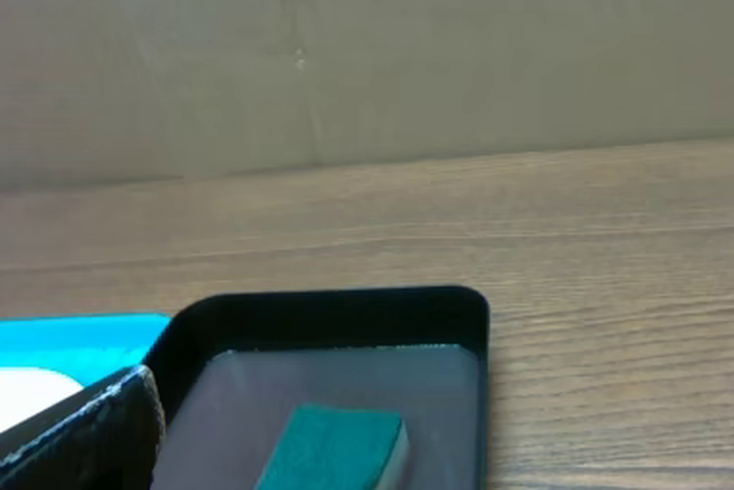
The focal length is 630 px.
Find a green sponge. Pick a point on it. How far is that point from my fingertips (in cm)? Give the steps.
Where the fingertips would meet: pixel (454, 401), depth ≈ 9.5 cm
Green sponge: pixel (331, 475), depth ≈ 26.7 cm
Ahead = object depth − fingertip depth = 26.7 − 9.5 = 17.2 cm
Right of the fingertips ≈ -5.3 cm
Down from the fingertips ≈ 9.6 cm
Total distance = √(ahead² + right² + down²) = √(17.2² + (-5.3)² + 9.6²) = 20.4 cm
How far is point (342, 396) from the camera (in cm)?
34.7
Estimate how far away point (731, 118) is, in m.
0.61
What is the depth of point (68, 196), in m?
0.65
